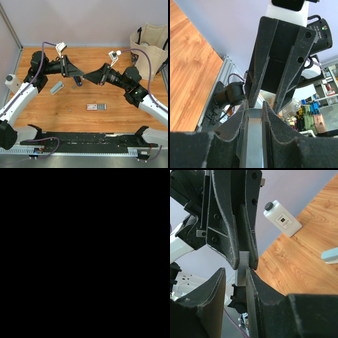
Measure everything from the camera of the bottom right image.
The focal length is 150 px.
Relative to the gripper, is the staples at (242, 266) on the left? no
